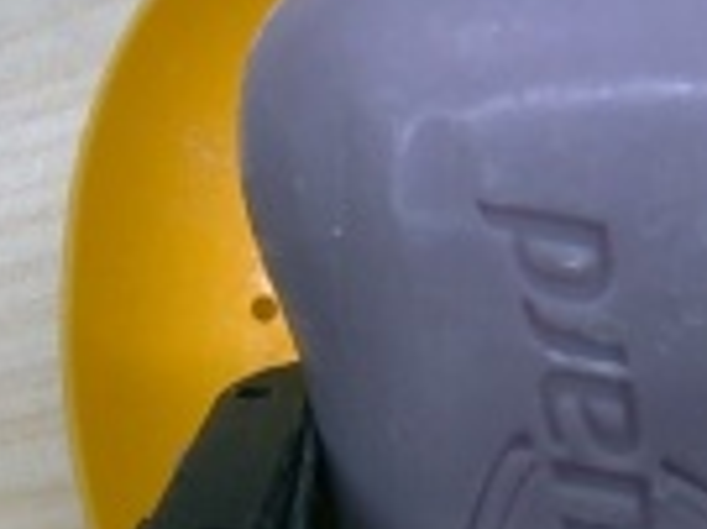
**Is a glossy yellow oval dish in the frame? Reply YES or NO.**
YES

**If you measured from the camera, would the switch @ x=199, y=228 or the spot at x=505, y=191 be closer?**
switch not found

